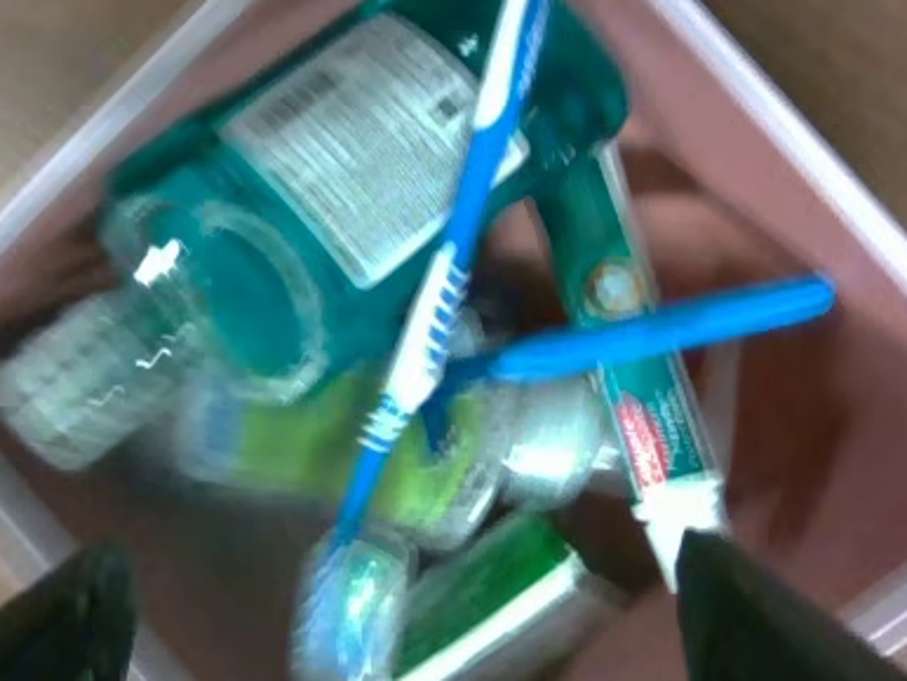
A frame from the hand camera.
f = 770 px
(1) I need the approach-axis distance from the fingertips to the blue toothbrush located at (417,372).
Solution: 9.0 cm
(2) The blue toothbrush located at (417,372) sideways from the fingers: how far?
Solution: right 0.7 cm
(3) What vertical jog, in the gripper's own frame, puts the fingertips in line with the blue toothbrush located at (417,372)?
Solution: down 2.2 cm
